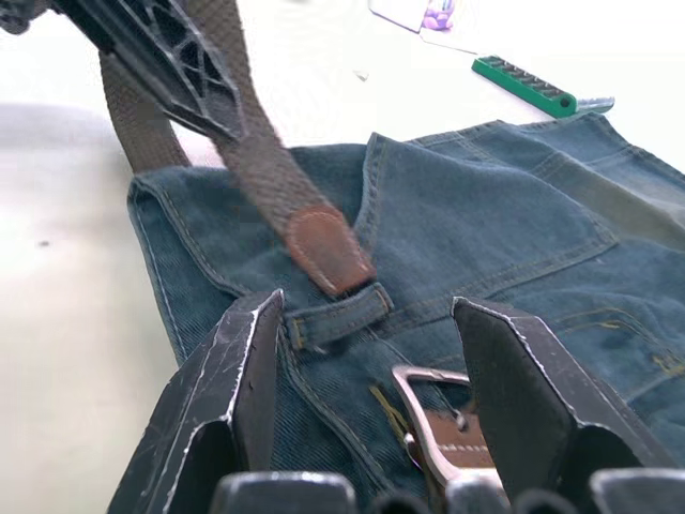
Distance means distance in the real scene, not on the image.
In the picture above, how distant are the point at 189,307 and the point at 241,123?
0.07m

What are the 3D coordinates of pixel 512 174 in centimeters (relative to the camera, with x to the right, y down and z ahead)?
(11.6, -5.5, 28.6)

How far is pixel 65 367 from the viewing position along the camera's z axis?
0.13m

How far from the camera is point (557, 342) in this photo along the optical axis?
71mm

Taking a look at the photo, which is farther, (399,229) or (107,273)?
(399,229)

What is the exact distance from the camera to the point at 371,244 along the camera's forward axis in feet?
0.64

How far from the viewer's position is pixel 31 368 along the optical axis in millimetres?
131

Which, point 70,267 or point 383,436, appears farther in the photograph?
point 70,267

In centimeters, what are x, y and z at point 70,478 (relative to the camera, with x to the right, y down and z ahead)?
(-7.3, 6.0, 11.3)

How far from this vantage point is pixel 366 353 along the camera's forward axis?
0.485ft

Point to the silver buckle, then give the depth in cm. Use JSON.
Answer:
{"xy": [428, 412], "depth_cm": 13.4}

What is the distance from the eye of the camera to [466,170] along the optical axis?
0.27 metres

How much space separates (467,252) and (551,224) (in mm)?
80

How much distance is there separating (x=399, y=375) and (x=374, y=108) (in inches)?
10.68

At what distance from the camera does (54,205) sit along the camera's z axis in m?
0.18

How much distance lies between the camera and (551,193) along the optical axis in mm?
291

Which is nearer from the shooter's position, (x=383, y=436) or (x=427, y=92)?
(x=383, y=436)

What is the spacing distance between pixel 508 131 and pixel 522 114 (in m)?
0.10
